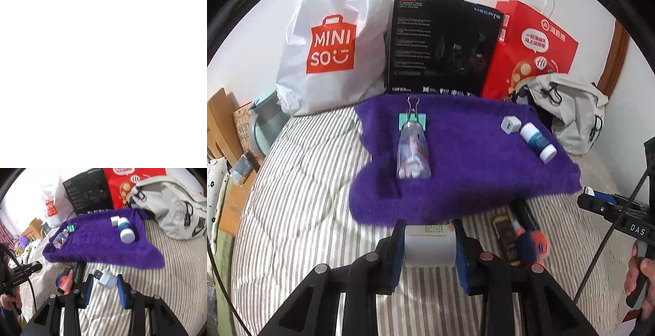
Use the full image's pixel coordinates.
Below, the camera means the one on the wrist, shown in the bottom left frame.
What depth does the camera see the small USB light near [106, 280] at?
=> 0.11 m or so.
